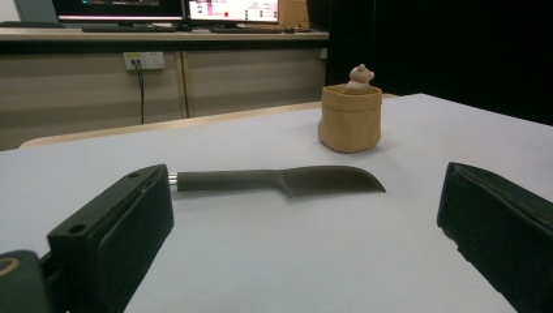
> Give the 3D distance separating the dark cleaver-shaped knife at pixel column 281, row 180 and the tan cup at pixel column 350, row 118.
~126 millimetres
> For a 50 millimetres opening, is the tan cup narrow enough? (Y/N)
N.
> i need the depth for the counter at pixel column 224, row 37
Around 1368 millimetres.
